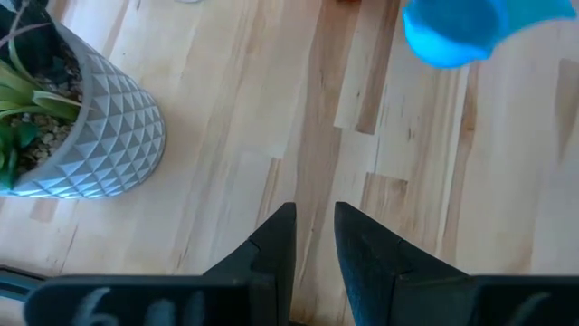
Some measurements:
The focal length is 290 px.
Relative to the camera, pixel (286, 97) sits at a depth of 32.3 cm.
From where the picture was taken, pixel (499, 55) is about 32.3 cm away.
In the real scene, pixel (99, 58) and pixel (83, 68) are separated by 2.9 cm, point to point.
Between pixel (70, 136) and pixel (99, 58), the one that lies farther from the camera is pixel (99, 58).
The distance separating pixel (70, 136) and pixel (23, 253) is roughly 20.7 cm.
